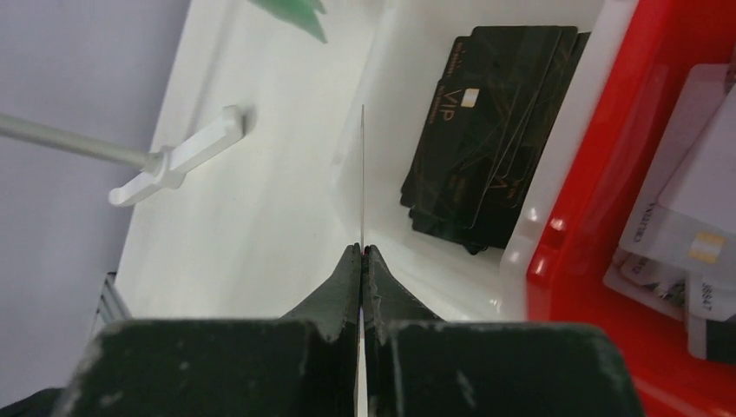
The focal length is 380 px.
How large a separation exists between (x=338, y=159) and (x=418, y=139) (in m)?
0.068

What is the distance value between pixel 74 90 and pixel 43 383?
0.516m

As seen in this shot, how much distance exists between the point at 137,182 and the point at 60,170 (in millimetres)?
116

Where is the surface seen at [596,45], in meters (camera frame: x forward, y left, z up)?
(0.133, -0.082, 0.059)

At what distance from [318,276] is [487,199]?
0.166m

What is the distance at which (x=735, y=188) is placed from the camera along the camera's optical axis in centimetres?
14.4

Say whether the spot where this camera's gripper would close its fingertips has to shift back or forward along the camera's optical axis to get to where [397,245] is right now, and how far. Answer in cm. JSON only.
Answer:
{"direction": "forward", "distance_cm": 7.0}

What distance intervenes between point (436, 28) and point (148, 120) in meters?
0.579

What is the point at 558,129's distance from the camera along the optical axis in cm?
13.8

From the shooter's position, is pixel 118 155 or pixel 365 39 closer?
pixel 365 39

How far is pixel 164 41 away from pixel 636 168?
68.1cm

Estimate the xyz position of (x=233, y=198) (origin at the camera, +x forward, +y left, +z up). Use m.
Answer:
(0.425, 0.151, 0.013)

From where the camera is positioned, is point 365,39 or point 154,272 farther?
point 154,272

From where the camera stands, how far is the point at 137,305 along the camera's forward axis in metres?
0.564

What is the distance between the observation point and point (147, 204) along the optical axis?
1.931 feet

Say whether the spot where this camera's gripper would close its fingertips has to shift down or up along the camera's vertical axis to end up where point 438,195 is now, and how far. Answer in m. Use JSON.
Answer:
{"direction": "up", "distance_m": 0.025}

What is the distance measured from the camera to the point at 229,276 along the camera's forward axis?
40.9cm

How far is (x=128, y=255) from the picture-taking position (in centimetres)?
61.6

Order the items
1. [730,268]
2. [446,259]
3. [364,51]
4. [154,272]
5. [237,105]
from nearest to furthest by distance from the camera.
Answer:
1. [730,268]
2. [446,259]
3. [364,51]
4. [237,105]
5. [154,272]

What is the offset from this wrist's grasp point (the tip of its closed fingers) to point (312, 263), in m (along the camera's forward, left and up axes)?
(0.177, 0.045, -0.030)

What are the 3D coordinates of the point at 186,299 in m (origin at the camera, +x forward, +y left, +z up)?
(0.467, 0.225, -0.112)

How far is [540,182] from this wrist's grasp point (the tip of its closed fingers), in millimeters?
73

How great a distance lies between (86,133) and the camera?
0.578 m

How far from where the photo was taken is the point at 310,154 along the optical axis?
1.141 feet

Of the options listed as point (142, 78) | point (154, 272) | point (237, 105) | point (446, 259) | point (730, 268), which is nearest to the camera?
point (730, 268)

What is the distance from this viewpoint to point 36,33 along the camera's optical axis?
0.502 meters

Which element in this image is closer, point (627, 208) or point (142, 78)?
point (627, 208)
